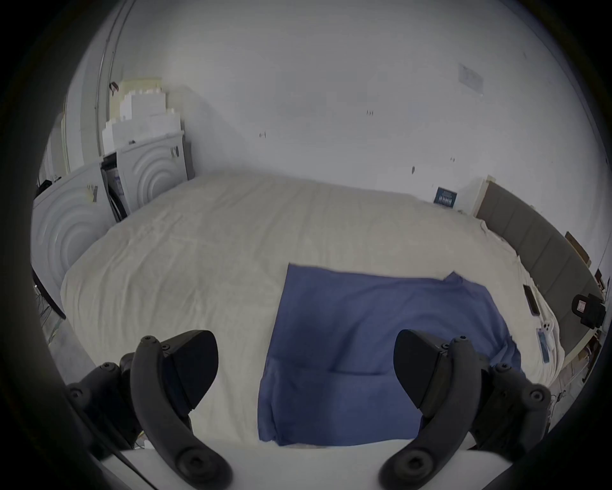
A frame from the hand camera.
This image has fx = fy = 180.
Q1. how far away is the surface at (295, 154) from the camera in this shot
[a] 104.5 centimetres
[b] 172.2 centimetres
A1. a

Q2. Which is the closer of the two, the surface at (334, 99) or the surface at (367, 336)?
[a] the surface at (367, 336)
[b] the surface at (334, 99)
A2. a

Q3. In this image, is the surface at (240, 243) over 80 centimetres away from the camera?
[a] Yes
[b] No
A3. b

Q4. Tell me the distance from the viewpoint to the surface at (368, 101).
[a] 38.6 centimetres
[b] 77.7 centimetres
A4. b

Q5. In this image, is the surface at (158, 153) over 200 centimetres away from the camera?
[a] No
[b] Yes
A5. a

